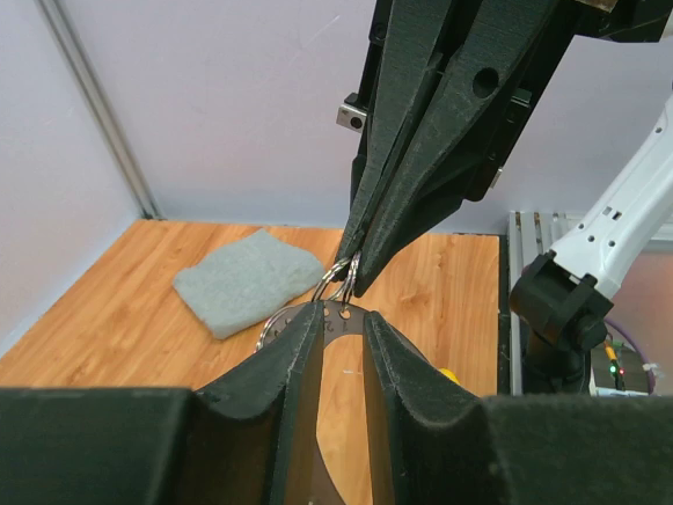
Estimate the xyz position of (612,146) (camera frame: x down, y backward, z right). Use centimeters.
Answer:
(-15.7, -66.4, 41.0)

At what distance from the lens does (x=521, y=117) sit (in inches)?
6.88

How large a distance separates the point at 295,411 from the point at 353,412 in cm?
47.8

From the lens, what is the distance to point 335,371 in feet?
1.864

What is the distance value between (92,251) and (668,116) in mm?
884

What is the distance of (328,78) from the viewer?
0.703m

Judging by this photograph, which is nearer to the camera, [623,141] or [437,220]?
[437,220]

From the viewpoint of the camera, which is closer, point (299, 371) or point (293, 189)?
point (299, 371)

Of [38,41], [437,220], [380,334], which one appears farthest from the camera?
[38,41]

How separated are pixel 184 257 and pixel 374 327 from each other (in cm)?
73.8

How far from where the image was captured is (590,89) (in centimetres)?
62.4

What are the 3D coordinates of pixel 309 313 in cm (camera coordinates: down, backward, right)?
(1.8, -13.2, -0.8)

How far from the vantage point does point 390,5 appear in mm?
162

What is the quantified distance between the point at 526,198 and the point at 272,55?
18.52 inches

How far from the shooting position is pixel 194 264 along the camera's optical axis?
783mm

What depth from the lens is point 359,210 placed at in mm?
153

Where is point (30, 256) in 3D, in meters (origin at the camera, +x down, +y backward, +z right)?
(0.007, -0.728, -0.493)

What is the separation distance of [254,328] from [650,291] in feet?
1.782

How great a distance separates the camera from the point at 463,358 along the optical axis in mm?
555

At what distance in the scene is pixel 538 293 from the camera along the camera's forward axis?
44.2 cm

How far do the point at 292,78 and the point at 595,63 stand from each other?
43.5 centimetres

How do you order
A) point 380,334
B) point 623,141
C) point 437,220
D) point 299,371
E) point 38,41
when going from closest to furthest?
point 299,371 < point 380,334 < point 437,220 < point 623,141 < point 38,41

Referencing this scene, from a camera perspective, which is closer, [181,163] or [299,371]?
[299,371]
